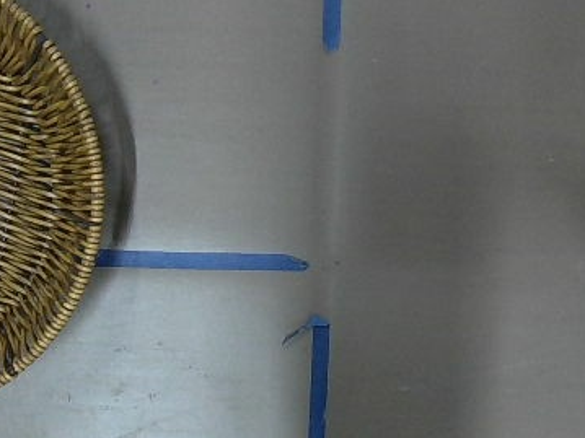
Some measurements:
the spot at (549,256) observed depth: 43.5 cm.
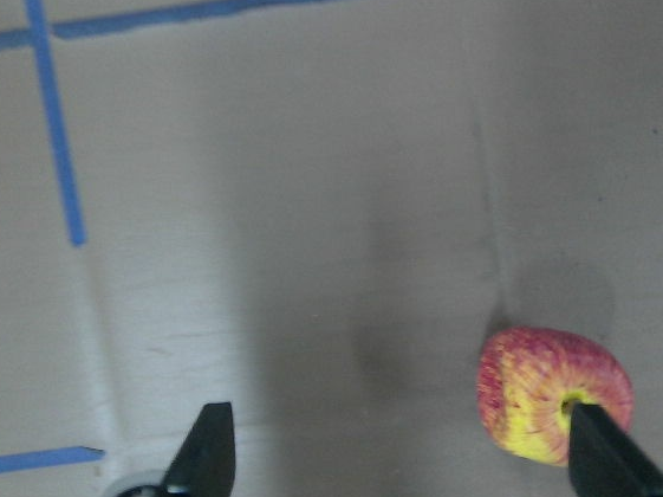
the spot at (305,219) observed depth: 30.4 cm.
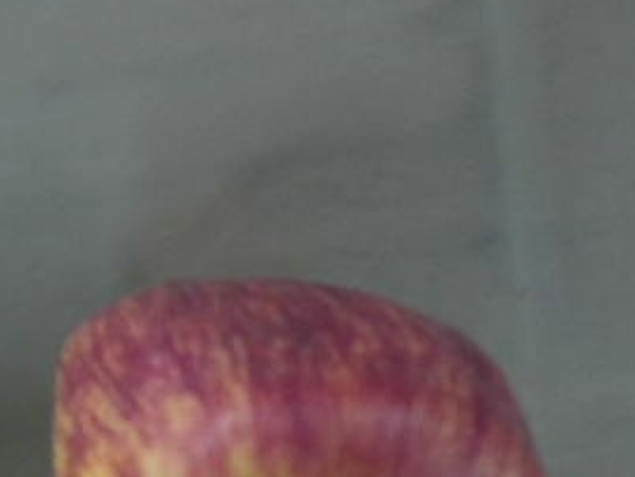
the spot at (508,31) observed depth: 20.2 cm.
